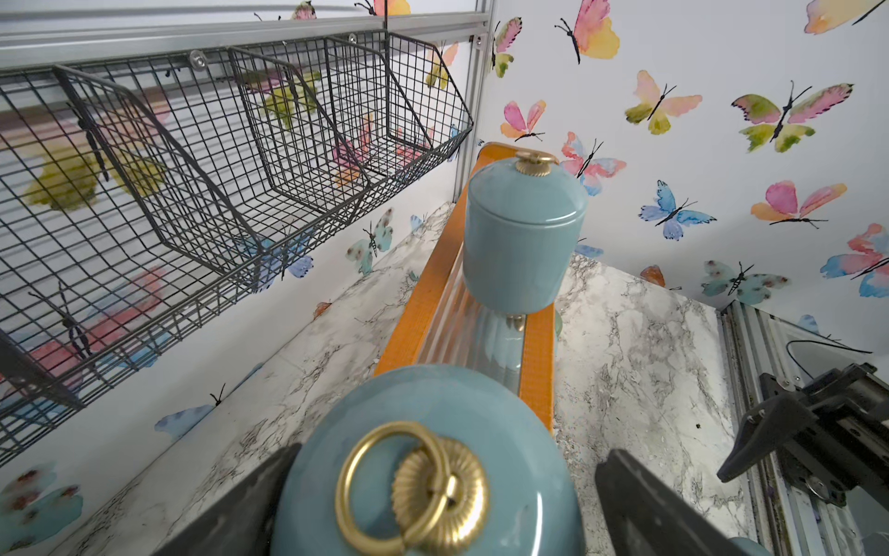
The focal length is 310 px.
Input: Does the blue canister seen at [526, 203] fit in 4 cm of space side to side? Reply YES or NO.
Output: NO
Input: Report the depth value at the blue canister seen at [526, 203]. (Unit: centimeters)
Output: 18.1 cm
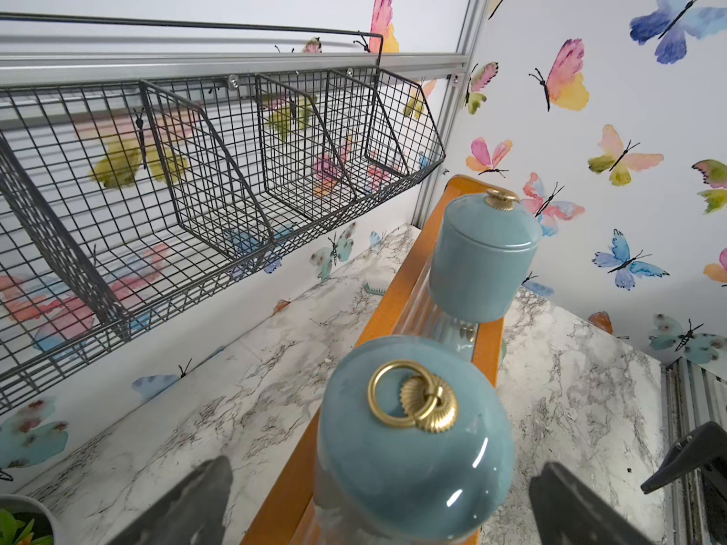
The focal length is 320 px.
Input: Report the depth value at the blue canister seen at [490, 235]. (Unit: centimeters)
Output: 23.1 cm
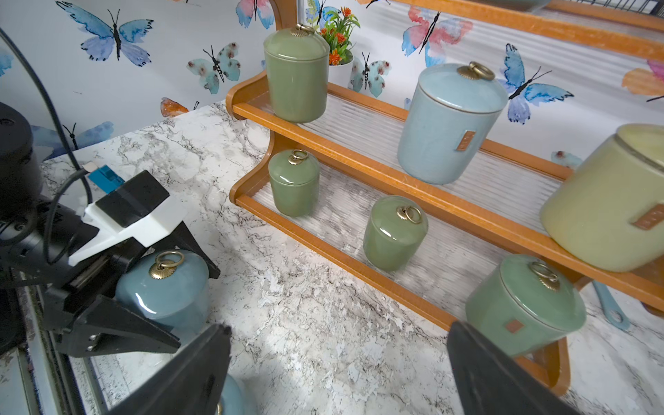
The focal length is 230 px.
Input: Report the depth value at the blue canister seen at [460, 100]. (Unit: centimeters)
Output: 19.4 cm
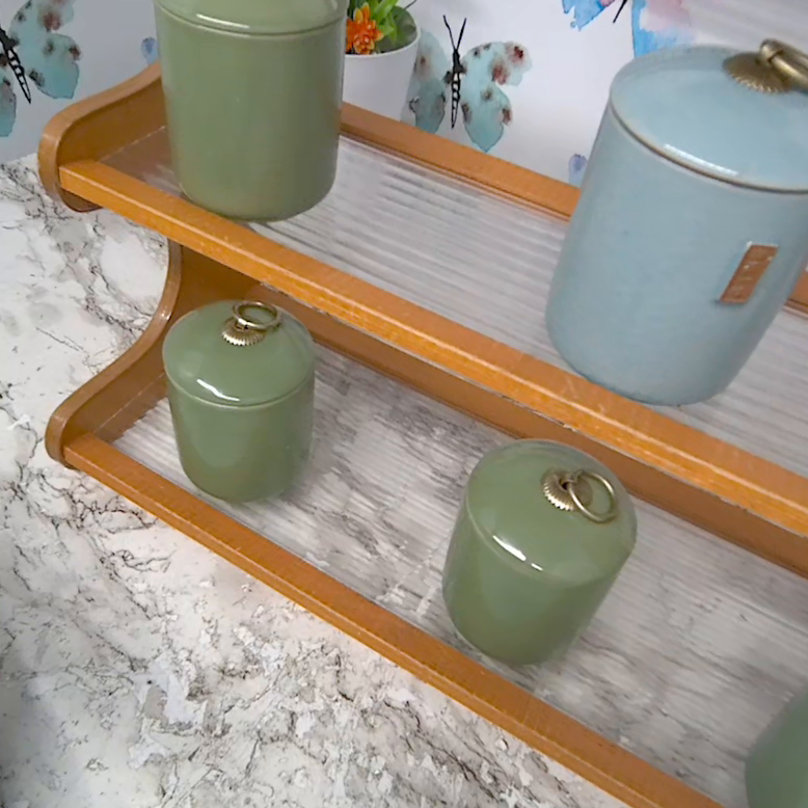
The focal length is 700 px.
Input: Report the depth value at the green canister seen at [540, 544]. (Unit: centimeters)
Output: 28.4 cm
